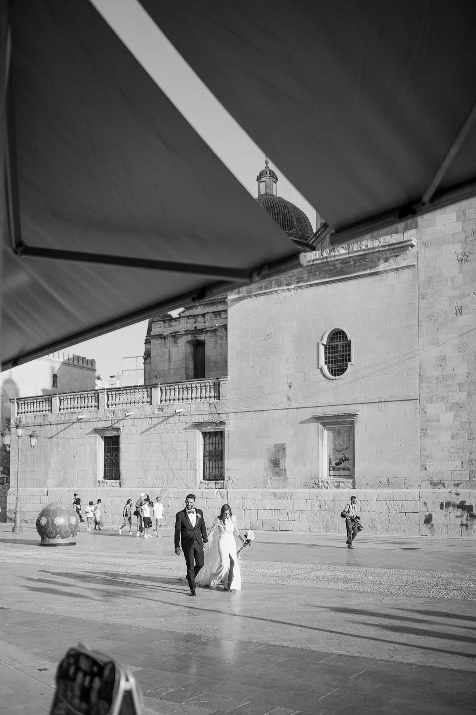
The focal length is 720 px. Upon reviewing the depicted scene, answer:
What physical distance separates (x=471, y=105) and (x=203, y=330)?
1438 inches

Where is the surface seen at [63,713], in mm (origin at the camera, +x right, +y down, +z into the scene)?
(-677, 1376, 2795)

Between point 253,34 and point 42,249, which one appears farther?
point 42,249

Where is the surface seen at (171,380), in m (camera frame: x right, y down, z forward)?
(-3.75, 1.30, 40.91)

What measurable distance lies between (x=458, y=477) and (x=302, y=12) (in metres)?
22.5

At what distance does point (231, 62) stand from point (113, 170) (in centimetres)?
128

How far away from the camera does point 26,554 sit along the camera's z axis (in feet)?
64.1

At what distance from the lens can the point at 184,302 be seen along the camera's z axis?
6535 mm

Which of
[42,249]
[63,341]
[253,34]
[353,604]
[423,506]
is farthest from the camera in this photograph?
[423,506]

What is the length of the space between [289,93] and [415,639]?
265 inches

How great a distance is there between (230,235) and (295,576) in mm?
10540

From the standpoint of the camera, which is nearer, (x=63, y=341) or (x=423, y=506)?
(x=63, y=341)

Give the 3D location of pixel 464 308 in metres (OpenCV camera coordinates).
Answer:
(7.64, -1.64, 24.39)

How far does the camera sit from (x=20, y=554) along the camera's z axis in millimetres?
19625

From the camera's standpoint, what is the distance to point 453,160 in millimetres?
4238

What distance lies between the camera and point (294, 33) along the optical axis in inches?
143

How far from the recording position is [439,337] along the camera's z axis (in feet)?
81.5

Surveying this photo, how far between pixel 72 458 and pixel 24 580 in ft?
71.2

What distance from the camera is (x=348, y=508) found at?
2119 cm

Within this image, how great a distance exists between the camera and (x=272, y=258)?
5559 mm

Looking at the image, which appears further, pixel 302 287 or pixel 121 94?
pixel 302 287

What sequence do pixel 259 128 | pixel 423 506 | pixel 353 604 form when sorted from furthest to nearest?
1. pixel 423 506
2. pixel 353 604
3. pixel 259 128

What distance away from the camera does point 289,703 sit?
598 centimetres
